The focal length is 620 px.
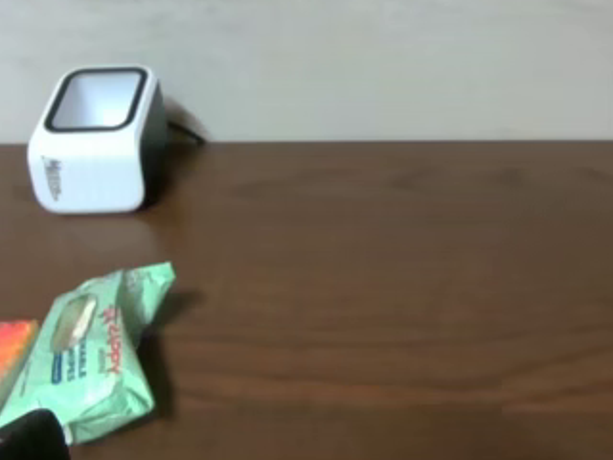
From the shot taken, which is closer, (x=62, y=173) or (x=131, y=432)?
(x=131, y=432)

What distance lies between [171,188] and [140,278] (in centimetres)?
19.4

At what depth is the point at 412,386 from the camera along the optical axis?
0.319m

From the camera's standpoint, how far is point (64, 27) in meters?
0.589

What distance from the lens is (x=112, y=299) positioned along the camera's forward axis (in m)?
0.339

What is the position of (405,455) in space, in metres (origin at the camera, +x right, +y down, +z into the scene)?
(0.046, 0.104, 0.281)

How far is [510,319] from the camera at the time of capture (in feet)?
1.170

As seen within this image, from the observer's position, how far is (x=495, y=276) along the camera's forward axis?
0.394m

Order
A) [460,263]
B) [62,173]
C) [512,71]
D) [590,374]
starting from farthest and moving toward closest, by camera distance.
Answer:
[512,71], [62,173], [460,263], [590,374]

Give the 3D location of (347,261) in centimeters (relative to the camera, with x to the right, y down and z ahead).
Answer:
(2.9, 2.2, 42.4)

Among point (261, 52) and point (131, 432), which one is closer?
point (131, 432)

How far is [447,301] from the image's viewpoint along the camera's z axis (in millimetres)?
376

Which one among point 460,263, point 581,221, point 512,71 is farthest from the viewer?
point 512,71

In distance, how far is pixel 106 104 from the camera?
20.81 inches

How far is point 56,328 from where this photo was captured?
1.119 ft

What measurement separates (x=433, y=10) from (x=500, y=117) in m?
0.118

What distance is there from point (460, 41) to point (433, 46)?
0.024 metres

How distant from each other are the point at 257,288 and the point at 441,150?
0.825 ft

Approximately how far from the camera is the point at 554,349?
33.0cm

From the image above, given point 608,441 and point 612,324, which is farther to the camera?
point 612,324

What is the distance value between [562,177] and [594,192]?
3.5 cm

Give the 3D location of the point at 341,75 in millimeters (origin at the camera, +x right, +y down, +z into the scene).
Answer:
(34, -142, 574)

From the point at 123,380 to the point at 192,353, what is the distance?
6.3cm
